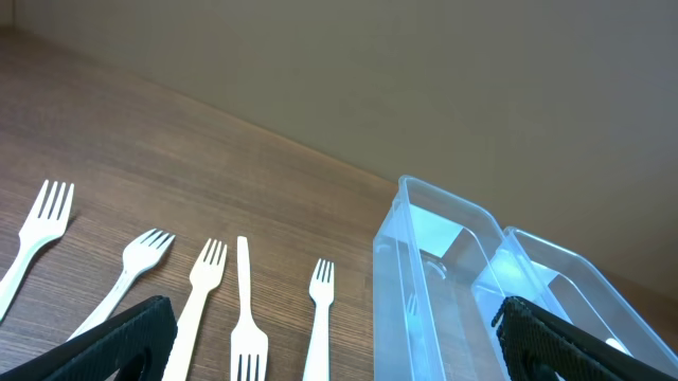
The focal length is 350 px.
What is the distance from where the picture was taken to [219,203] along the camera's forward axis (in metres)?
0.392

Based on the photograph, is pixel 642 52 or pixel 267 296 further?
pixel 642 52

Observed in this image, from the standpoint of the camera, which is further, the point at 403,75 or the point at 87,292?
the point at 403,75

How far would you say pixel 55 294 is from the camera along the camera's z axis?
0.776ft

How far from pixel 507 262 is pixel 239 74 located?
19.12 inches

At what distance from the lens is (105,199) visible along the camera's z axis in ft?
1.069

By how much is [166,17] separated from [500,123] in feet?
1.856

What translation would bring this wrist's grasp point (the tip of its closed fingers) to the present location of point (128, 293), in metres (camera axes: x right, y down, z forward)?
(-0.159, 0.044, 0.164)

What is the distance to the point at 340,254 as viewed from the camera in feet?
1.330

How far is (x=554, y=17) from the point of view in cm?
49.5

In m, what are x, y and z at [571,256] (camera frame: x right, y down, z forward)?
(0.288, 0.081, 0.423)

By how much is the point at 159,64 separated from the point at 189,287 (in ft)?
1.447

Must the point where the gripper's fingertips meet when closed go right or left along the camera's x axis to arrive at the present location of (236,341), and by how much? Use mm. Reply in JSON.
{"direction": "left", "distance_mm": 76}

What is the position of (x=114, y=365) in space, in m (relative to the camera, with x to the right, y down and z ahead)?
(-0.047, 0.036, 0.071)

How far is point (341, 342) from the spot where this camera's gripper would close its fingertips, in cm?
23.1

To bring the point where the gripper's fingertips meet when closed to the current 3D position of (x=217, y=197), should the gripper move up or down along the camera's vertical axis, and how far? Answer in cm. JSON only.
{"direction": "up", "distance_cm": 2.7}

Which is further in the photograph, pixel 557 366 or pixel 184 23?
pixel 184 23

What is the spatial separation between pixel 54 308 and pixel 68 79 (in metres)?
0.387

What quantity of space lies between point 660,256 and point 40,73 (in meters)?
1.133

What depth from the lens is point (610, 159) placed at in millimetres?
602

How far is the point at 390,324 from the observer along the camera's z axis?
29.4 cm

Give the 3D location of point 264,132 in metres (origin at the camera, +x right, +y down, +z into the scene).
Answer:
(-0.130, -0.101, 0.592)

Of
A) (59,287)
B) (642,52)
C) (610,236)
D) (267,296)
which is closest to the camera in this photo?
(59,287)

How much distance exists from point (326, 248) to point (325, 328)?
113 millimetres

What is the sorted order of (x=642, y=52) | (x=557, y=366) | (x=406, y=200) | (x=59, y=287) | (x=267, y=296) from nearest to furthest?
(x=557, y=366), (x=59, y=287), (x=267, y=296), (x=406, y=200), (x=642, y=52)

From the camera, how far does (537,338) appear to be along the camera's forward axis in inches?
3.05

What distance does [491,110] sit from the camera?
57.2cm
